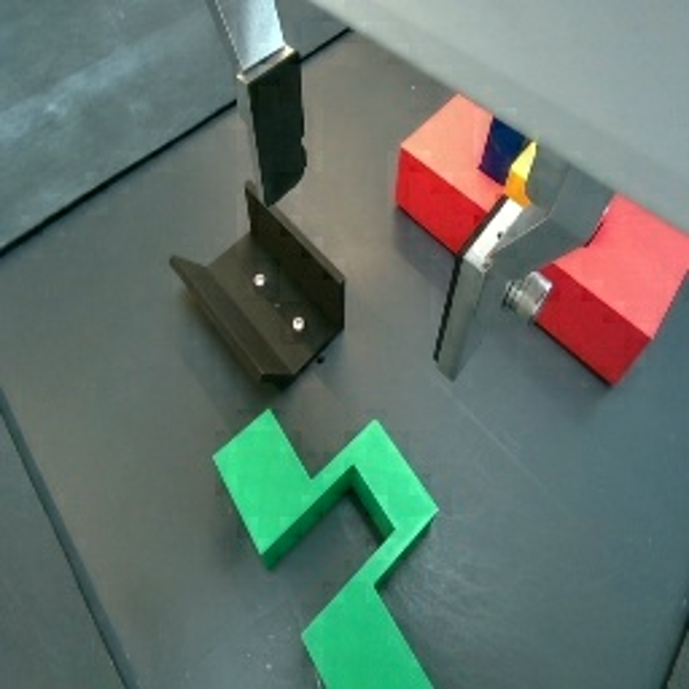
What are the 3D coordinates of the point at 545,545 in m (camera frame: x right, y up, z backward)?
(0.141, -0.102, -0.283)

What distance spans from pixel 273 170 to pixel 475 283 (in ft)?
0.33

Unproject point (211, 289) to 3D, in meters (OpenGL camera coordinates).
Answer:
(-0.103, 0.034, -0.345)

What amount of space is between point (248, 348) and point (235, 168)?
204mm

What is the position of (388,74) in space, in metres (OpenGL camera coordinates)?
(0.066, 0.258, -0.531)

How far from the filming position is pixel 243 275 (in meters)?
0.37

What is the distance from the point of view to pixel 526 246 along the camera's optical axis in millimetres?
103

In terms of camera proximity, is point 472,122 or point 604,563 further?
point 472,122

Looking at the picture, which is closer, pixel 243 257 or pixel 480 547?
pixel 480 547

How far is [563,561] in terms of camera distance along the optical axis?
279 mm

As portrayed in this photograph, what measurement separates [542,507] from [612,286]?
0.441 ft

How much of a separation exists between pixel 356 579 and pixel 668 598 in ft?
0.67

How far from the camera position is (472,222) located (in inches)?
14.24

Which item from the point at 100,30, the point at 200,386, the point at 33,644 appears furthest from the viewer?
the point at 100,30

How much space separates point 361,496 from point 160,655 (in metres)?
0.14

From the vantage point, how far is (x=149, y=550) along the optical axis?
0.28m

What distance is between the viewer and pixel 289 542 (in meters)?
0.27

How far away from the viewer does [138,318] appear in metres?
0.36

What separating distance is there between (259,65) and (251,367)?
172 mm

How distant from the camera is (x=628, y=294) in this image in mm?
308

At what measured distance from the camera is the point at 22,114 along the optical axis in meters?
0.39

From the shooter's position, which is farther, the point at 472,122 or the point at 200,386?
the point at 472,122

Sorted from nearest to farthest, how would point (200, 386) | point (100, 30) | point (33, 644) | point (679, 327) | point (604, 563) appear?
1. point (33, 644)
2. point (604, 563)
3. point (200, 386)
4. point (679, 327)
5. point (100, 30)
